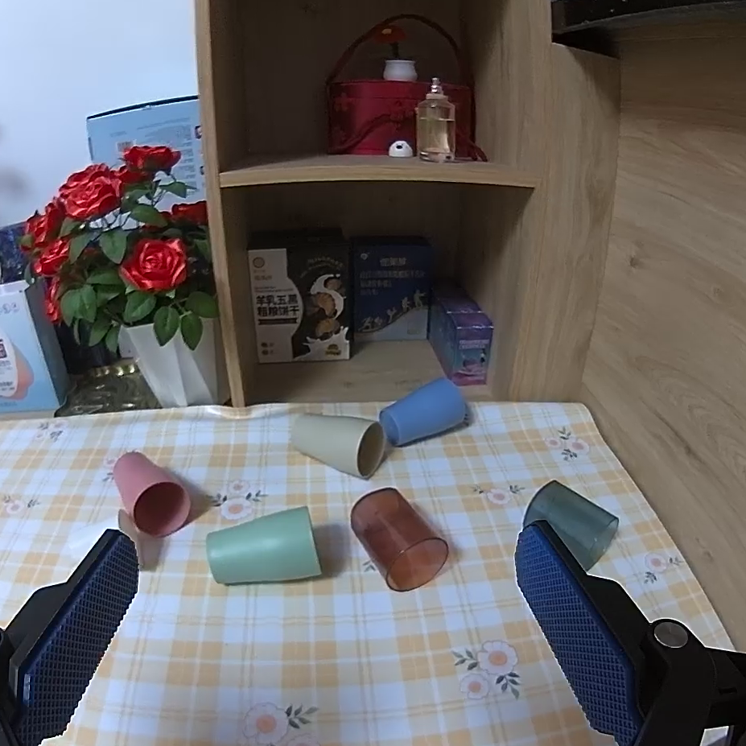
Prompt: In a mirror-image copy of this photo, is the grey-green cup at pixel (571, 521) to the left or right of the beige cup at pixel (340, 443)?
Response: left

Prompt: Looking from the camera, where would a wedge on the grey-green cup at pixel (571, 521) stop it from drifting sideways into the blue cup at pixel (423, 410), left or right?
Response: left

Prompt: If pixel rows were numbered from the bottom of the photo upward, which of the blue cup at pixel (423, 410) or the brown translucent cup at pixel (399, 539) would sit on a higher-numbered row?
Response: the blue cup

